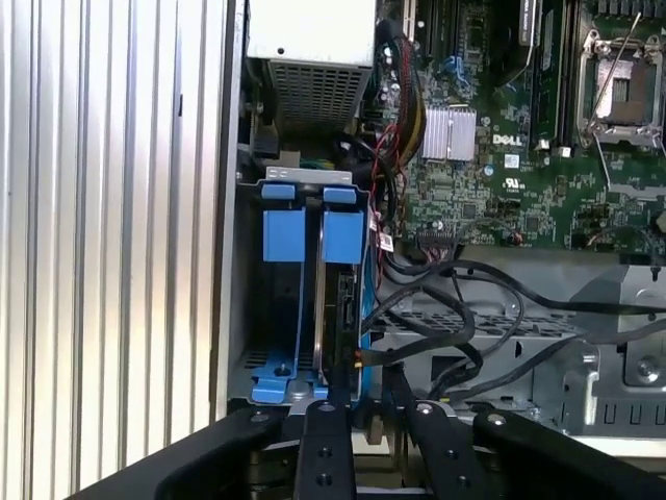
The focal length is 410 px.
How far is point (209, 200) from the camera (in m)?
0.354
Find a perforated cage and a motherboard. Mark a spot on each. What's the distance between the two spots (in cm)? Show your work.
Perforated cage: pixel (317, 96), depth ≈ 24.3 cm
Motherboard: pixel (558, 158), depth ≈ 36.0 cm
Offset across the image ≈ 20.8 cm
Depth offset = 36.0 − 24.3 = 11.7 cm
Distance = √(offset across the image² + depth offset²) = √(20.8² + 11.7²) = 23.9 cm
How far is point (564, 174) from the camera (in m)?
0.362
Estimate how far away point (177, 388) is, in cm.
35.5
